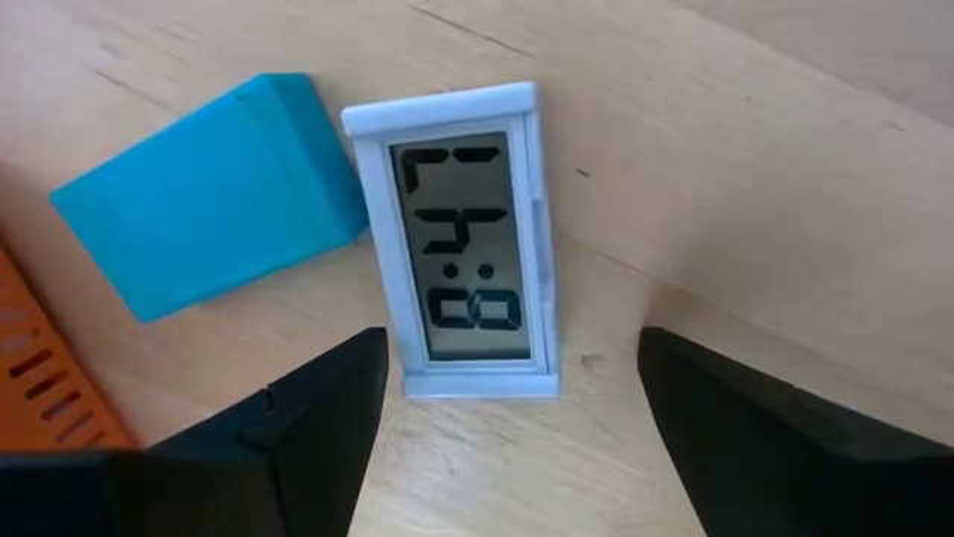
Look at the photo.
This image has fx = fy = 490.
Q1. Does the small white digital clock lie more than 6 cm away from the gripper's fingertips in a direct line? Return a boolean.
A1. False

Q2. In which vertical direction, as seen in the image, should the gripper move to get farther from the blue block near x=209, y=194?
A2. down

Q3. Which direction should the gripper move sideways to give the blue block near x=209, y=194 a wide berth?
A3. right

